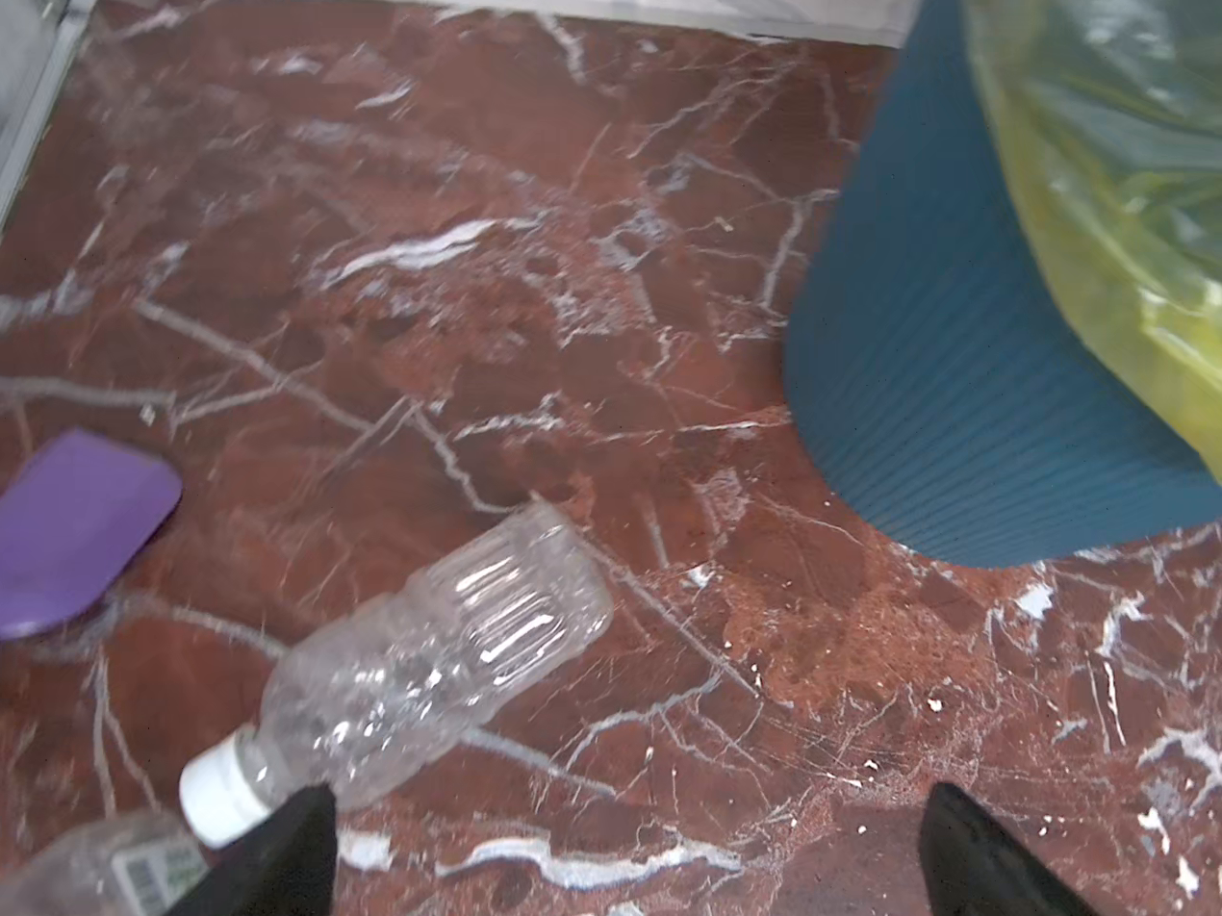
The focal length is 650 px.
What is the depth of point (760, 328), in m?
0.368
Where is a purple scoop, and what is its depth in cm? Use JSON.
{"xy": [29, 566], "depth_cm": 26.4}
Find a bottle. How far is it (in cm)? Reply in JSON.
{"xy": [408, 674], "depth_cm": 23.1}
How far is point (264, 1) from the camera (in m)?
0.415
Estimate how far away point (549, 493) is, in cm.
32.1
